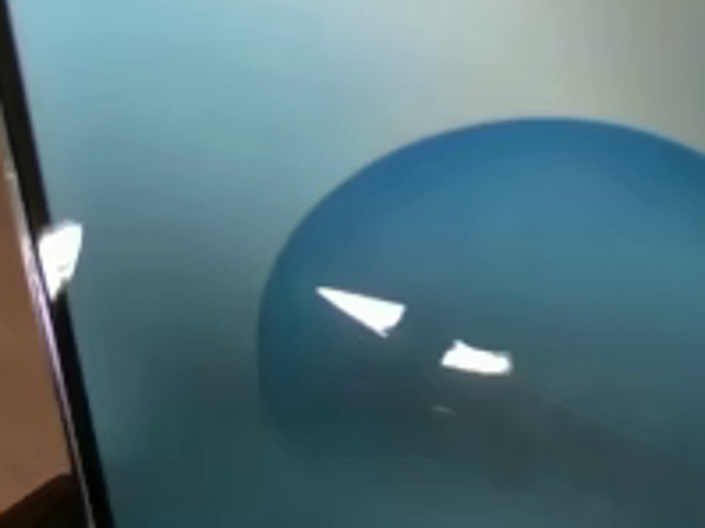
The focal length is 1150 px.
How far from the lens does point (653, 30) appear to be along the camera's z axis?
2.56 inches

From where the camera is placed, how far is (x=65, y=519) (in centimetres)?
9.0

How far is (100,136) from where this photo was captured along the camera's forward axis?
0.076 m

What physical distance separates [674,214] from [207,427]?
3.7 cm

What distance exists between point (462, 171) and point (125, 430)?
0.033 metres

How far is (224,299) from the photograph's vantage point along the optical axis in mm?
81

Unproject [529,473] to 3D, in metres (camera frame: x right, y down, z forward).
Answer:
(0.013, 0.015, 0.085)

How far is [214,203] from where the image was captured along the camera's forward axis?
7.7 centimetres

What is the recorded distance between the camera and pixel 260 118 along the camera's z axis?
2.87 inches

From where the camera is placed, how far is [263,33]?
2.75 inches

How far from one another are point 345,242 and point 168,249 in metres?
0.012

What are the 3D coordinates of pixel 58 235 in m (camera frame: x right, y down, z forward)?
(-0.019, -0.002, 0.080)

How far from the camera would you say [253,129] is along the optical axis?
73mm

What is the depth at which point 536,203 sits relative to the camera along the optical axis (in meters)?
0.073

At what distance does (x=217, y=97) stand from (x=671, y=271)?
3.1 cm

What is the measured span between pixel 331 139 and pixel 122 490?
3.4 cm

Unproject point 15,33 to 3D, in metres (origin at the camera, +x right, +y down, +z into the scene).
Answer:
(-0.020, -0.014, 0.073)
